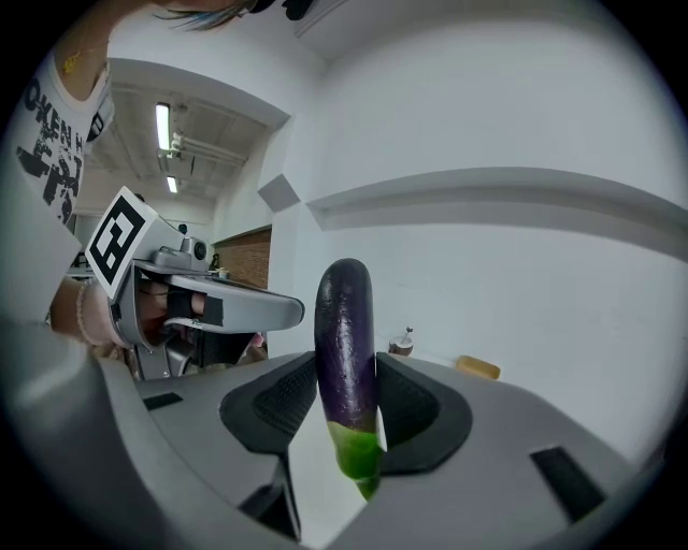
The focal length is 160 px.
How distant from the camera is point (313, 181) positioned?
0.961 m

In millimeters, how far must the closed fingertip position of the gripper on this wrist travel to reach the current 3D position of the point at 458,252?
700

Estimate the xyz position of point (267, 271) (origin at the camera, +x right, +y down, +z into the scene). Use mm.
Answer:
(-953, -31, 1837)

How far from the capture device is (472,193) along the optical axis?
1.798 feet

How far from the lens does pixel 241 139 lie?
2.219 metres

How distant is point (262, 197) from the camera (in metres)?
1.169

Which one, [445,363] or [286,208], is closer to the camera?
[445,363]

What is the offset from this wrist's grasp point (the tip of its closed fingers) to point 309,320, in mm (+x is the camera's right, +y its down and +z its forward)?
(-257, 279, 1002)

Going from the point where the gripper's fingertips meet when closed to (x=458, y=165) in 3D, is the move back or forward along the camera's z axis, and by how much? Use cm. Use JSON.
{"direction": "forward", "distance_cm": 34.6}

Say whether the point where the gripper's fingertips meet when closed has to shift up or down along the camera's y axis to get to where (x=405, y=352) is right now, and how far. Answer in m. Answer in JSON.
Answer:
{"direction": "down", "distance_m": 0.275}

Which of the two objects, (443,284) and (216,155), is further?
(216,155)

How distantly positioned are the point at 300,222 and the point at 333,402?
3.474ft

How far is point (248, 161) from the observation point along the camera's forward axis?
2.349 meters

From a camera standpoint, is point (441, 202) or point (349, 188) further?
point (349, 188)

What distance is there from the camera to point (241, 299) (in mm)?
99

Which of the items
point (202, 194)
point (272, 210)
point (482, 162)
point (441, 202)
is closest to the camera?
point (482, 162)

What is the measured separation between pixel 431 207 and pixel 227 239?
12.461 ft

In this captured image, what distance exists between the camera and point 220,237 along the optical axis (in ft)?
11.195

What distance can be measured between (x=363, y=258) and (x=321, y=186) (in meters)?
0.507

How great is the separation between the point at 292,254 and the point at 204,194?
20.755ft

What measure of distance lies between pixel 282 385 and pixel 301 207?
1.095m

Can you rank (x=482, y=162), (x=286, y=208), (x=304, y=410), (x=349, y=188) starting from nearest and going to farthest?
(x=304, y=410) → (x=482, y=162) → (x=349, y=188) → (x=286, y=208)

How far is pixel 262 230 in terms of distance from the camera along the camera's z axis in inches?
73.33

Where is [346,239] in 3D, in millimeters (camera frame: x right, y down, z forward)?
(2, -217, 993)

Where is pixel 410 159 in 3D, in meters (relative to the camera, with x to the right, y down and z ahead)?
(0.267, -0.479, 0.571)

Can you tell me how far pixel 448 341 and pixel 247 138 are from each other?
13.129ft

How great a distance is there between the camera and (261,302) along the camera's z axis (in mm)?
109
